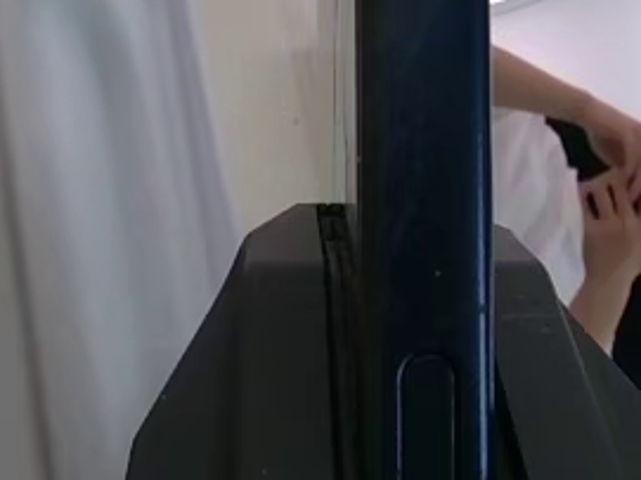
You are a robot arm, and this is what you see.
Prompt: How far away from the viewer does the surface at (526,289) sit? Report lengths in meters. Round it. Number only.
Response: 0.08

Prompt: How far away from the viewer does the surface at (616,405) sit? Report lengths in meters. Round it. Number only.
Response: 0.07

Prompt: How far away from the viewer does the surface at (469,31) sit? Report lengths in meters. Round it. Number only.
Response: 0.06

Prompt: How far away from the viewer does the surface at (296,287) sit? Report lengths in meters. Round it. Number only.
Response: 0.08

